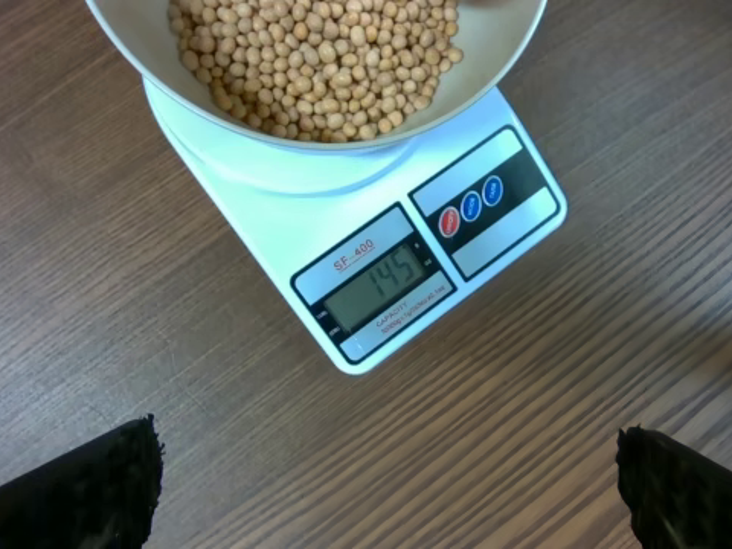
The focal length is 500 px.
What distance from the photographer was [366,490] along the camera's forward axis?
26.6 centimetres

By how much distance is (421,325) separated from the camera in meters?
0.258

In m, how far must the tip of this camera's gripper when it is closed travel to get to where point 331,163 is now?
0.158

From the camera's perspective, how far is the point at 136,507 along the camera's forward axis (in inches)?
3.57

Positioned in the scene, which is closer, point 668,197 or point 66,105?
point 66,105

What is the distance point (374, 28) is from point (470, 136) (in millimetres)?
72

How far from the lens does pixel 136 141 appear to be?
26.3cm

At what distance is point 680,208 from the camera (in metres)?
0.283

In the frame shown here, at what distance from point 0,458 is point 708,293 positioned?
1.295ft

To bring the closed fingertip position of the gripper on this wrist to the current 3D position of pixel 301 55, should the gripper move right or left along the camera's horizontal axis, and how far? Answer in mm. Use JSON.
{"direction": "left", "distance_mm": 33}

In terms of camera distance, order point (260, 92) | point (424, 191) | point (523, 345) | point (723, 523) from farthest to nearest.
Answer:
point (523, 345), point (424, 191), point (260, 92), point (723, 523)

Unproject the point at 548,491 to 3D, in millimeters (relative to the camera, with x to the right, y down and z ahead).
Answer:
(104, 124, 274)

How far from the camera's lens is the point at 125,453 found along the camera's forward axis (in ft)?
0.285

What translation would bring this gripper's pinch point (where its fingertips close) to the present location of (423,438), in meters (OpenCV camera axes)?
(0.026, 0.056, 0.174)

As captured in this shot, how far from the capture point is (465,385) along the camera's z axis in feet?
0.891

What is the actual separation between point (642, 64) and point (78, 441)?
1.230 ft

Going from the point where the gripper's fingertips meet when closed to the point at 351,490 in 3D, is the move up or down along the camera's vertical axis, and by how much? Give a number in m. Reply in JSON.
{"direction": "down", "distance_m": 0.082}

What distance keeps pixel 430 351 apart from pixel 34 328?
0.202 m

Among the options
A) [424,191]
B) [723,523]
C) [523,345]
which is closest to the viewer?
[723,523]

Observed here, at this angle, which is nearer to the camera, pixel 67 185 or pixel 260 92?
pixel 260 92

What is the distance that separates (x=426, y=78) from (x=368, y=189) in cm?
5.9

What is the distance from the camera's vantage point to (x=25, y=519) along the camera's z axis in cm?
6.6

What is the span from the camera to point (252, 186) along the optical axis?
0.740 ft

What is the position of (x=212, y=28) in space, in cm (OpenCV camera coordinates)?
(-6.3, -10.3, 21.0)

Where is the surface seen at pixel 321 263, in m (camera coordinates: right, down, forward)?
(-0.021, -0.006, 0.246)

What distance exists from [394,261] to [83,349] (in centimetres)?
16.3

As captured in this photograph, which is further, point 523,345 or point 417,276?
point 523,345
